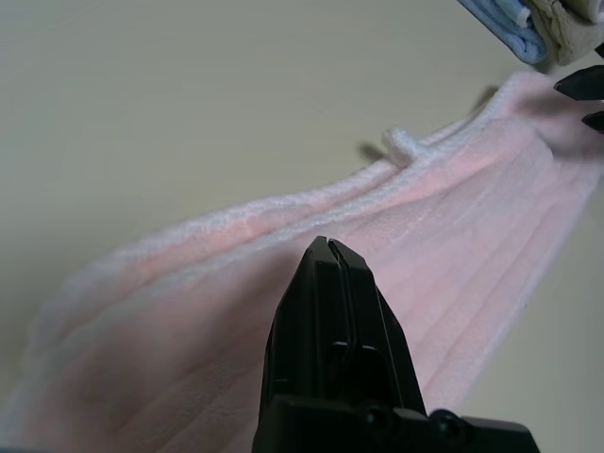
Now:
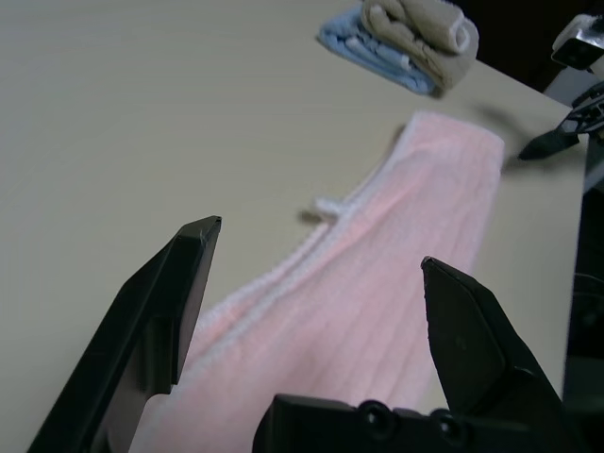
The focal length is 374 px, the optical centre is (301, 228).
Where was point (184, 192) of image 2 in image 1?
[230, 71]
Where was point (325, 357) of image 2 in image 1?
hidden
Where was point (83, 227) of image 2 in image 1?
[96, 71]
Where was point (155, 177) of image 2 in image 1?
[200, 44]
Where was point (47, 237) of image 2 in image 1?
[49, 67]
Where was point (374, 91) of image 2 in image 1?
[475, 40]
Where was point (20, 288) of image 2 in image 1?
out of view
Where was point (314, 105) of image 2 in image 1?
[405, 31]
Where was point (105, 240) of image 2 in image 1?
[119, 93]
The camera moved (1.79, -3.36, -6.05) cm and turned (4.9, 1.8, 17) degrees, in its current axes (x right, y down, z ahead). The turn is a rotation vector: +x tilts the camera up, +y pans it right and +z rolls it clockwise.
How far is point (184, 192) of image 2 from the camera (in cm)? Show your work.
In image 1: (230, 71)
Lens distortion: small
Corrected for the turn = (230, 71) rotated by (-4.9, -1.8, -17) degrees = (183, 134)
Disparity in y = 134 - 192 = -58 px
Pixels from centre = 134 - 228 = -94 px
Depth = (focal length * move down - pixels from centre * move ahead) / disparity = (374 * (-3.36) - (-94) * (-6.05)) / (-58) = (-1256.64 - 568.7) / (-58) = -1825.34 / (-58) = 31.5 cm
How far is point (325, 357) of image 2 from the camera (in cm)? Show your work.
In image 1: hidden, so can't triangulate
Depth ≈ 23.6 cm
